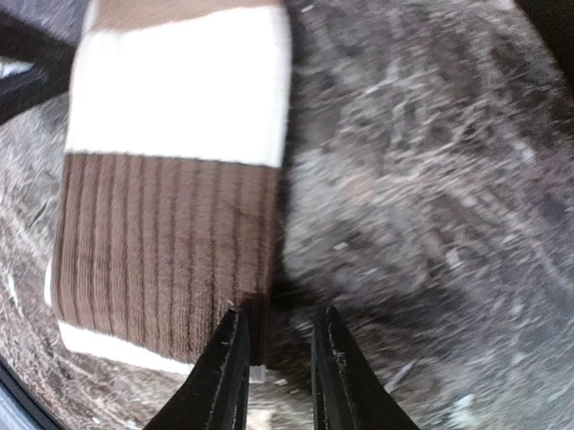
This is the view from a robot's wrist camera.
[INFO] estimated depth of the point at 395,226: 8.3 cm
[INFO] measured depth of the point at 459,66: 7.3 cm
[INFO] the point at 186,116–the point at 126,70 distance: 3.0 cm
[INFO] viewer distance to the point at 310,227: 8.8 cm
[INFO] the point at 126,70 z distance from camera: 8.6 cm
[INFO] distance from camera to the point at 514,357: 7.8 cm
